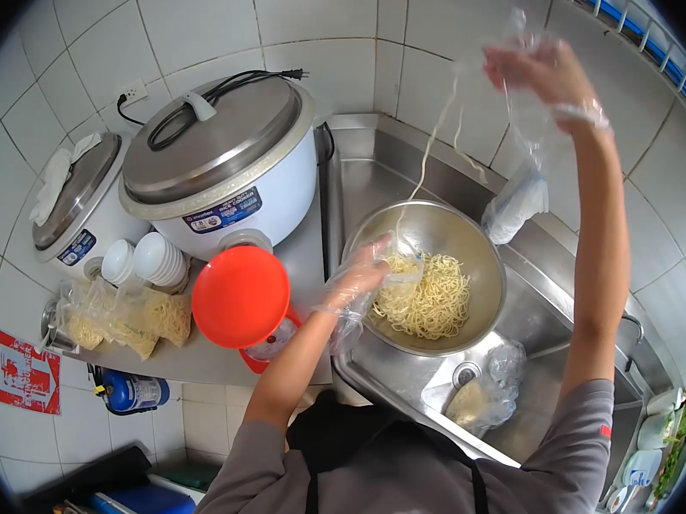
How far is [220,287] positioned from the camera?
35.4 centimetres

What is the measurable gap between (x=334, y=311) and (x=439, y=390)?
686 millimetres

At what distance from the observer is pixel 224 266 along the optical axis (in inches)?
14.38

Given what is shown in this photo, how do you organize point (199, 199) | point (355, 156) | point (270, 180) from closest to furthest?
1. point (199, 199)
2. point (270, 180)
3. point (355, 156)

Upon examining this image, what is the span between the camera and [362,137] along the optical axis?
2.510 ft

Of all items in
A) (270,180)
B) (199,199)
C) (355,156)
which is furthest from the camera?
(355,156)

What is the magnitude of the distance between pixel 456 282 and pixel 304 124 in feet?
1.568

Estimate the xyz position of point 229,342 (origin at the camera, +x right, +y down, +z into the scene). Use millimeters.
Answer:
(-167, 126, 347)

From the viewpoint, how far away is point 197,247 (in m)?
0.541

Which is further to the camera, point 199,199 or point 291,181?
point 291,181

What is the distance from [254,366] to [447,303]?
1.421ft

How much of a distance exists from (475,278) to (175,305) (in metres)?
0.697

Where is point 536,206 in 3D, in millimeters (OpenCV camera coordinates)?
(399, -108, 430)

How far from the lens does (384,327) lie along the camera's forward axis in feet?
1.822

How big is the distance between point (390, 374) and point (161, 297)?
53.9cm

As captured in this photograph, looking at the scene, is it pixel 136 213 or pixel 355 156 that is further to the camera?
pixel 355 156

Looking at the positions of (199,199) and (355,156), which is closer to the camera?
(199,199)

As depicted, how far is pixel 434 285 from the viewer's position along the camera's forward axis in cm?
57.7

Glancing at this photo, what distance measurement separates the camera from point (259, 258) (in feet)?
1.253

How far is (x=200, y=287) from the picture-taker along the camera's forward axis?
0.363 meters

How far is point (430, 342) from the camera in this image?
1.726 ft

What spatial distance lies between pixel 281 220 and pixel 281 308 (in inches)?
8.59

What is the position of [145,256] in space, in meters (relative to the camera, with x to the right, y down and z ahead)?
(-0.451, -0.005, 0.479)
